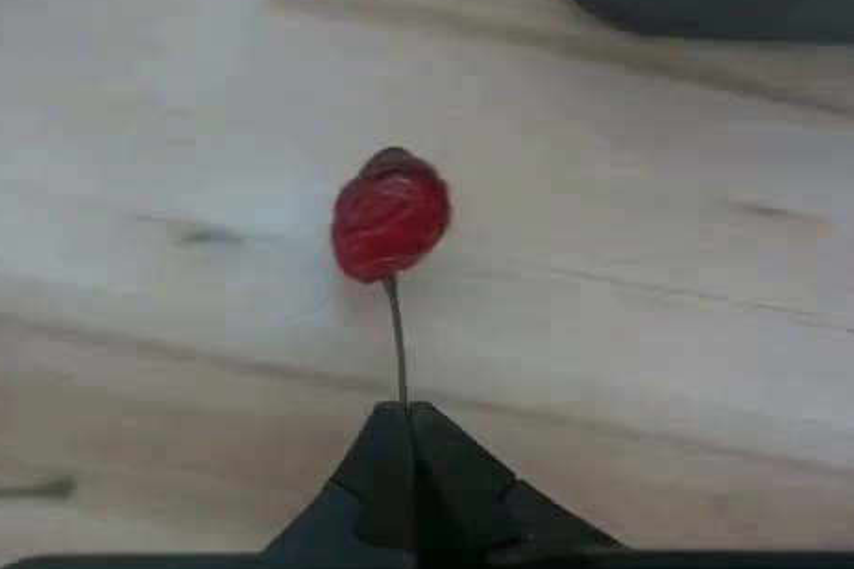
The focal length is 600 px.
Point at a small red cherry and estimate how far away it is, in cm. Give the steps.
Location: (389, 217)
Edge pixels: (339, 266), (434, 170)
Span in pixels = sqrt((434 - 339)^2 + (266 - 170)^2) = 135 px
Physical span ≈ 2.3 cm
Depth = focal length * physical span / span in pixels = 600 * 2.3 / 135 = 10.2 cm
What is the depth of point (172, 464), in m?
0.12
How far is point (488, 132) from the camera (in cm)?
12.7
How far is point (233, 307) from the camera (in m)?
0.12
